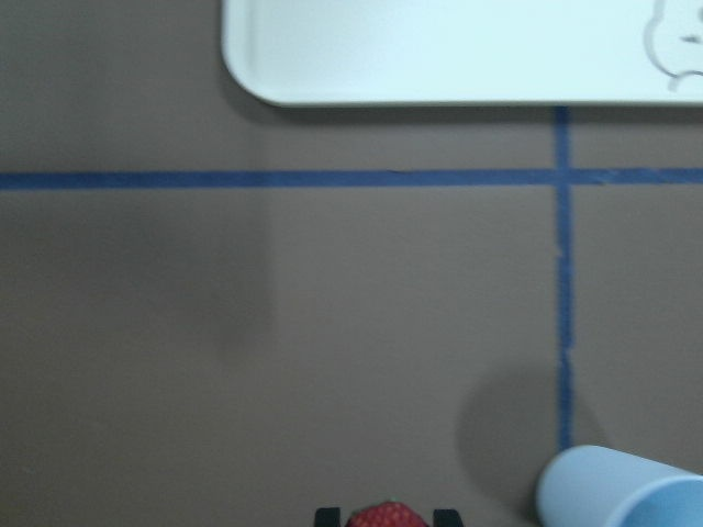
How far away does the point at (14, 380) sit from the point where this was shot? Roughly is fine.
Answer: Somewhere near 11 inches.
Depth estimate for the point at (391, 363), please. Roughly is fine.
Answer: 11 inches, roughly.
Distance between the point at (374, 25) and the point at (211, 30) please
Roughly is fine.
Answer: Just about 4 inches.
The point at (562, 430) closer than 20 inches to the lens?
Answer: yes
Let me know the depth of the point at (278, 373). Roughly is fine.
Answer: 11 inches from the camera.
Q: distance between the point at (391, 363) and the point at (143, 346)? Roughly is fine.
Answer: Approximately 5 inches.
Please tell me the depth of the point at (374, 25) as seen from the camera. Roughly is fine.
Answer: Looks like 12 inches.
